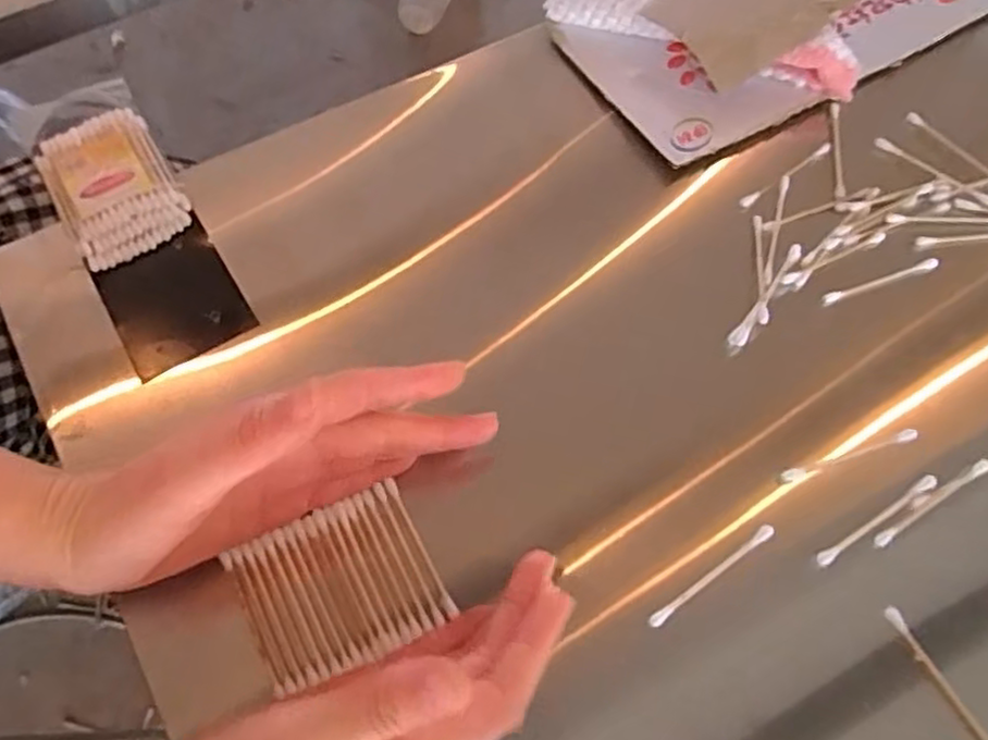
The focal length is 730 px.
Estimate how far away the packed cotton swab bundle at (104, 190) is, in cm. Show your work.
Edges: (77, 125), (148, 252)
Physical span ≈ 7.7 cm
Apparent span = √((148 − 77)² + (252 − 125)²) = 145 px
Distance = focal length × physical span / apparent span = 730 × 7.7 / 145 = 38.8 cm
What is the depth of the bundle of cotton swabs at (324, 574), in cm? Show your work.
Edges: (250, 630), (425, 548)
Physical span ≈ 8.1 cm
Apparent span = √((425 − 250)² + (630 − 548)²) = 193 px
Distance = focal length × physical span / apparent span = 730 × 8.1 / 193 = 30.6 cm
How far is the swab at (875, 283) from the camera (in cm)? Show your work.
Edges: (821, 302), (939, 262)
Physical span ≈ 6.6 cm
Apparent span = √((939 − 821)² + (302 − 262)²) = 125 px
Distance = focal length × physical span / apparent span = 730 × 6.6 / 125 = 38.5 cm
